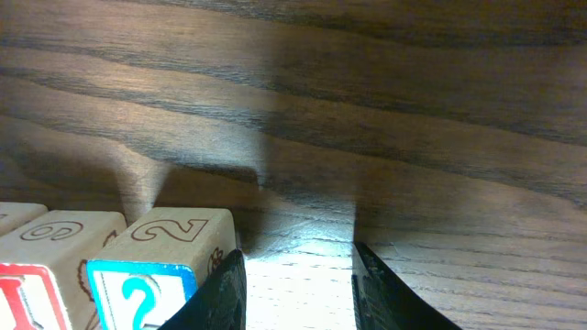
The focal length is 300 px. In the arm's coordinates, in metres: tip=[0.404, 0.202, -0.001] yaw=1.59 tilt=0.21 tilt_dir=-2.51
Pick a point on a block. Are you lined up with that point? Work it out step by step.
Block: pixel (149, 269)
Spot straight below the gripper: (292, 261)
Offset right in the picture ≈ -0.032 m
Offset up in the picture ≈ 0.014 m (as if seen from straight overhead; perspective puts the point's pixel below the landing spot)
Picture right, in the arm's axes = (cos(yaw), sin(yaw)) = (cos(1.59), sin(1.59)) = (-0.019, 1.000)
Picture up, in the arm's axes = (-sin(yaw), cos(yaw)) = (-1.000, -0.019)
Move = offset right · picture right + offset up · picture up = -0.032 · (-0.019, 1.000) + 0.014 · (-1.000, -0.019) = (-0.013, -0.032) m
New position = tip + move = (0.404, 0.202) + (-0.013, -0.032) = (0.391, 0.170) m
Distance to move = √((-0.013)² + (-0.032)²) = 0.035 m
Lined up (within 0.02 m)? 0.035 ≥ 0.02, so no
